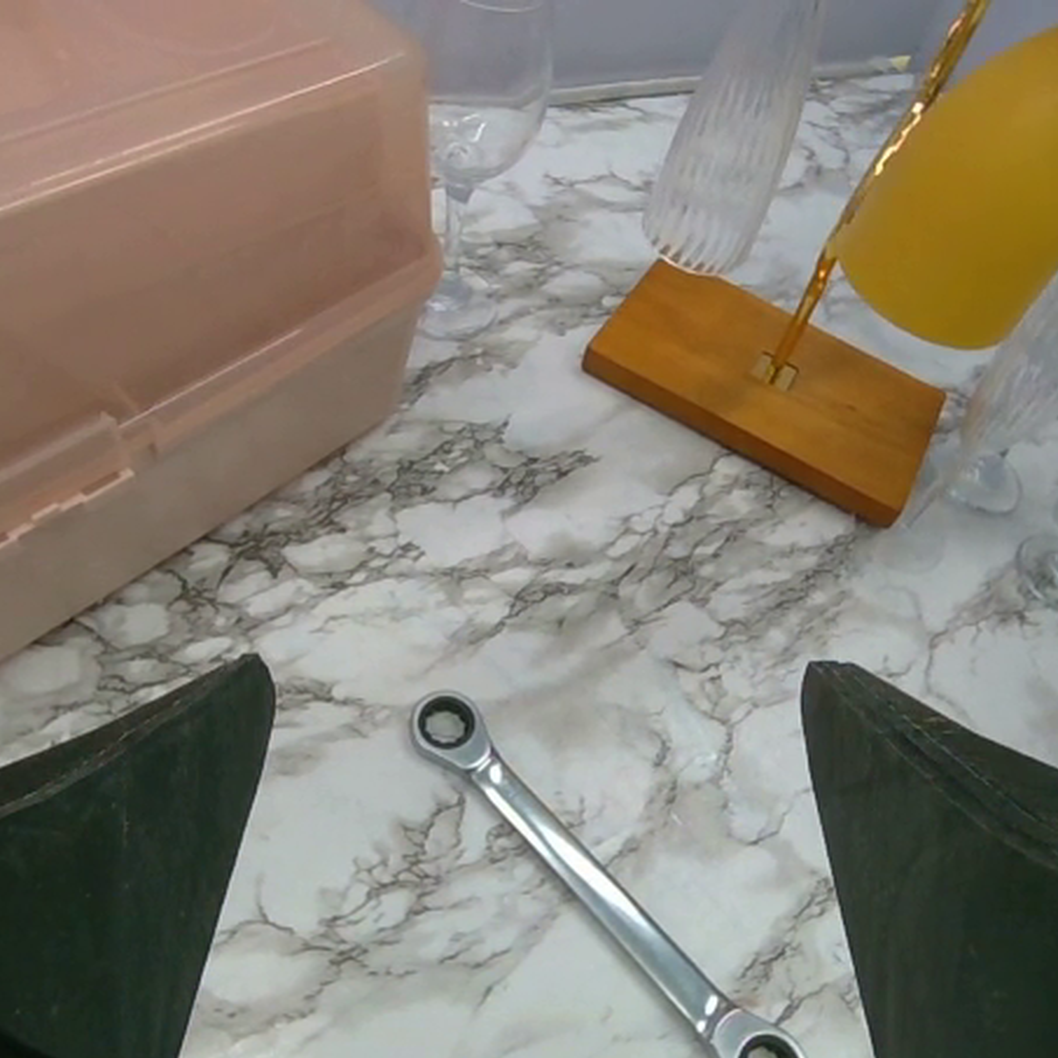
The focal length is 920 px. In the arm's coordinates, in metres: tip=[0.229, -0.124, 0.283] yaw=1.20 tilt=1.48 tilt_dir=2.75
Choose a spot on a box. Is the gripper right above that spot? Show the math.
Box: at (136, 258)
Spot straight below the gripper: (416, 987)
Offset right in the picture ≈ -0.127 m
Offset up in the picture ≈ 0.191 m
Picture right, in the arm's axes = (cos(yaw), sin(yaw)) = (cos(1.20), sin(1.20)) = (0.362, 0.932)
Picture up, in the arm's axes = (-sin(yaw), cos(yaw)) = (-0.932, 0.362)
Move = offset right × picture right + offset up × picture up = -0.127 × (0.362, 0.932) + 0.191 × (-0.932, 0.362) = (-0.224, -0.049) m
Target = tip + move = (0.229, -0.124) + (-0.224, -0.049) = (0.005, -0.173) m
Distance to move = √((-0.224)² + (-0.049)²) = 0.229 m
Lined up (within 0.02 m)? 0.229 ≥ 0.02, so no
